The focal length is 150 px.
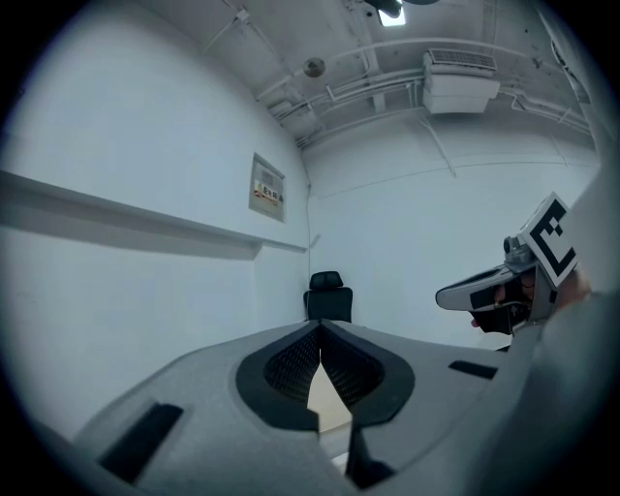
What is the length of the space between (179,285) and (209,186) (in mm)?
589

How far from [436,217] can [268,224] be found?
1565 mm

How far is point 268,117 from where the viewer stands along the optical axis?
133.2cm

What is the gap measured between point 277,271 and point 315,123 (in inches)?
75.54

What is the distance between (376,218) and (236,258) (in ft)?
4.406

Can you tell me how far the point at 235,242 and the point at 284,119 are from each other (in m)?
1.670

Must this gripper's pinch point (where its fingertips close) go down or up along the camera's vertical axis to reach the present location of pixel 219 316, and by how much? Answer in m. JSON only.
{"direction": "down", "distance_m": 0.385}

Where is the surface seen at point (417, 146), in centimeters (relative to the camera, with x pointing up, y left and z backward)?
(120.3, -123.5, -132.1)

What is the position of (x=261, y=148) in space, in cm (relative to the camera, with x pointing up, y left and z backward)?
(92.7, 48.6, -117.6)

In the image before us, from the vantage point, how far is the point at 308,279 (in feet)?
5.494

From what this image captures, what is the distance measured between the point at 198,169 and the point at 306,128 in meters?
1.655

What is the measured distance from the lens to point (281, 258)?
131.8 centimetres

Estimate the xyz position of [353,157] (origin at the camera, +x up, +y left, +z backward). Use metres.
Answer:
(1.151, -0.508, -1.660)

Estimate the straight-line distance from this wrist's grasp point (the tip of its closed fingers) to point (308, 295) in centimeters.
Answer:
147.1

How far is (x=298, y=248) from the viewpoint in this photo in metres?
1.562

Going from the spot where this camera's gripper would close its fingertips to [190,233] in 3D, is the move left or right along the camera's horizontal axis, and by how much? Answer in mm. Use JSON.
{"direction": "left", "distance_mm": 738}

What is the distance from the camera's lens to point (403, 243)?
1.276 m

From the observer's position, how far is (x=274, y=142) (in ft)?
4.561

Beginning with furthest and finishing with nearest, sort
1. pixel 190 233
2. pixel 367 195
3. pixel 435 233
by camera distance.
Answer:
pixel 367 195, pixel 435 233, pixel 190 233

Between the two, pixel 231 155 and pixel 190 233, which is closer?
pixel 190 233

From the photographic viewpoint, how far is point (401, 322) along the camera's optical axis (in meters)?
1.147

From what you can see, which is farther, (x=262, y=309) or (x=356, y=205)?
(x=356, y=205)

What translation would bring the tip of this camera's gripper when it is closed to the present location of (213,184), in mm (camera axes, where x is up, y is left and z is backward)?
(436, 609, -638)

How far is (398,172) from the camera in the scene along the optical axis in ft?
4.559

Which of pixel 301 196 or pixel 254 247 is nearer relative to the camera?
pixel 254 247

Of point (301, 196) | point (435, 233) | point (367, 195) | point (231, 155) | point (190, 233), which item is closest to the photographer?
point (190, 233)

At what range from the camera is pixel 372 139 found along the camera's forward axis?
5.164 ft
